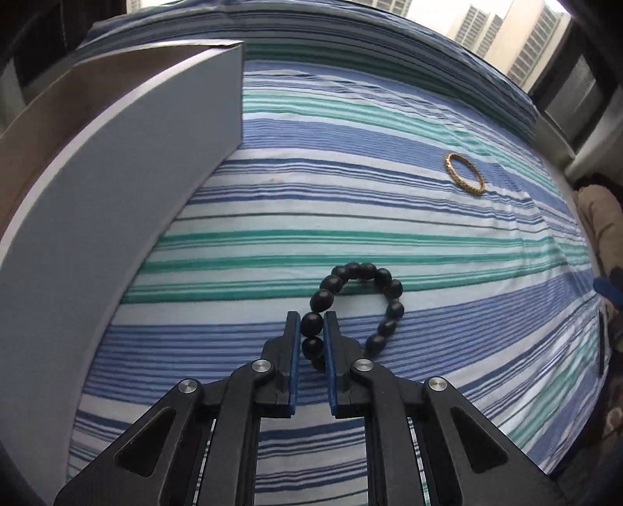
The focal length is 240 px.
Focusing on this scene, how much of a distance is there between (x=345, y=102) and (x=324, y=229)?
0.207 meters

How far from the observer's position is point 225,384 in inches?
2.53

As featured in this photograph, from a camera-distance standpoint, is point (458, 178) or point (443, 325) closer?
point (443, 325)

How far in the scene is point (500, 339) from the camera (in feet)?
0.521

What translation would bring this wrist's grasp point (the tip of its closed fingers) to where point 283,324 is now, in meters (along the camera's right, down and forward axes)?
(-0.015, 0.006, 0.010)

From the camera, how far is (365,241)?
6.92 inches

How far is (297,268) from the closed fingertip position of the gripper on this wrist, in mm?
39

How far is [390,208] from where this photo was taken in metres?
0.195

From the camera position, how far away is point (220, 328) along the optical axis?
0.435 ft

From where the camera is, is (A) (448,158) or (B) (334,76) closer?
(A) (448,158)

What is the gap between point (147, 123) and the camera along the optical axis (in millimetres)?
88

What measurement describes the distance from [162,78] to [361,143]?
19.9 cm

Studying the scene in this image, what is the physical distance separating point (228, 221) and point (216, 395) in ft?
0.416

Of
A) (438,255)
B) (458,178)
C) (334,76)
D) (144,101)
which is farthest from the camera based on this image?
(334,76)

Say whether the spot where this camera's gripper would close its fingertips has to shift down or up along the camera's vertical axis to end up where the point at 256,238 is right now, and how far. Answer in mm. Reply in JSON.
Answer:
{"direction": "up", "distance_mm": 47}

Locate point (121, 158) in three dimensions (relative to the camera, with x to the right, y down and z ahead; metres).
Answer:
(-0.092, -0.049, 0.083)

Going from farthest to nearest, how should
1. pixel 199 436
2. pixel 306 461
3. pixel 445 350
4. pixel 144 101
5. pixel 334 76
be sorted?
pixel 334 76, pixel 445 350, pixel 306 461, pixel 144 101, pixel 199 436

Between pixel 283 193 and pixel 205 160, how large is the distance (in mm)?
67

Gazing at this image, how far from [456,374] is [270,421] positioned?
0.137m

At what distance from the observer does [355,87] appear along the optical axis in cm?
29.3

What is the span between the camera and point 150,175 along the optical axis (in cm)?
11.1

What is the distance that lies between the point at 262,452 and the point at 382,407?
4.09 inches

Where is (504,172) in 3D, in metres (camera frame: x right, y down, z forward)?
(0.323, -0.140, 0.281)

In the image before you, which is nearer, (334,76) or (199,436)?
(199,436)

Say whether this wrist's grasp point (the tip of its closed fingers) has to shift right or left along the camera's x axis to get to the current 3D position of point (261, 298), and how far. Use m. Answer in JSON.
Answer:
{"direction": "left", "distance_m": 0.029}

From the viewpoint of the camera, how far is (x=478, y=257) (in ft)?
0.630

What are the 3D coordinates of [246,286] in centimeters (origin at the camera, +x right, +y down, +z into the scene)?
(-3.9, 1.8, 14.7)
